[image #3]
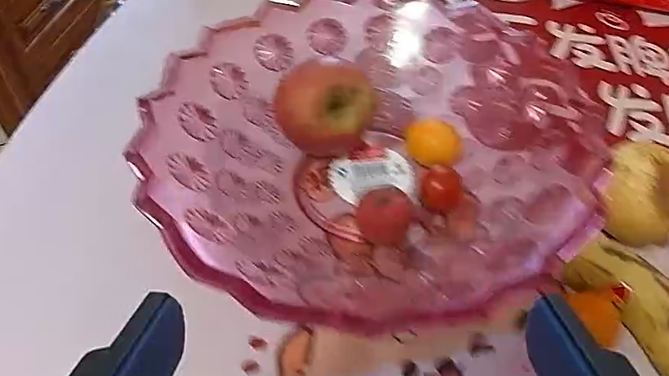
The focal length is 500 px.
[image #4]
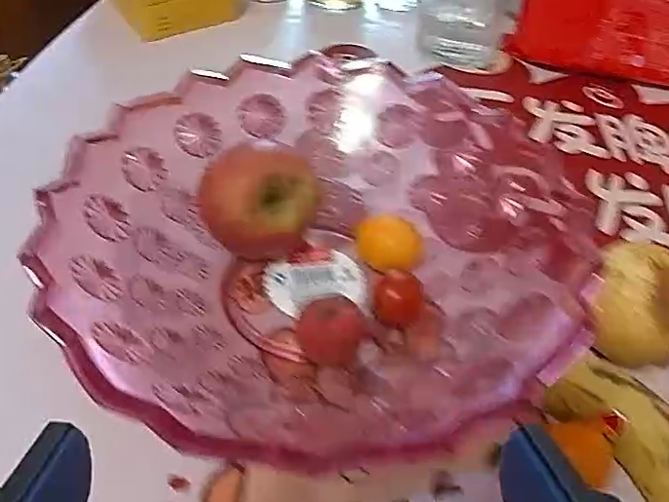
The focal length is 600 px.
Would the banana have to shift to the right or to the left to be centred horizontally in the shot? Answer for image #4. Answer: left
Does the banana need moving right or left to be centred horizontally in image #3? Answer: left
